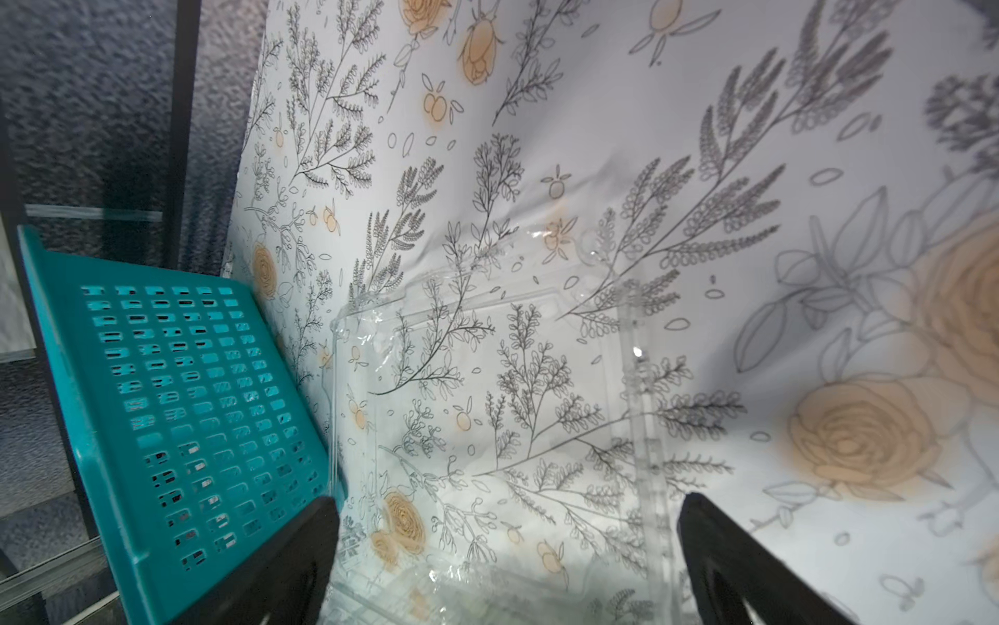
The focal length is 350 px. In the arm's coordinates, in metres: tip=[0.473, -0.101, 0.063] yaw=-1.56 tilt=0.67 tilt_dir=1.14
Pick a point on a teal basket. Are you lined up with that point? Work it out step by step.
Teal basket: at (178, 412)
Going straight down, the gripper lands at: (581, 434)
Offset right in the image ≈ -0.213 m
Offset up in the image ≈ -0.023 m (measured in the arm's xy plane; from this camera angle, the point appears above the landing spot)
Image right, in the arm's axes = (cos(yaw), sin(yaw)) = (cos(-1.56), sin(-1.56)) = (0.011, -1.000)
Image up, in the arm's axes = (-sin(yaw), cos(yaw)) = (1.000, 0.011)
Move = offset right · image right + offset up · image up = -0.213 · (0.011, -1.000) + (-0.023) · (1.000, 0.011) = (-0.025, 0.213) m
Target = tip + move = (0.473, -0.101) + (-0.025, 0.213) = (0.448, 0.112) m
Length of the move = √((-0.025)² + 0.213²) = 0.214 m
Lined up (within 0.02 m)? 0.214 ≥ 0.02, so no
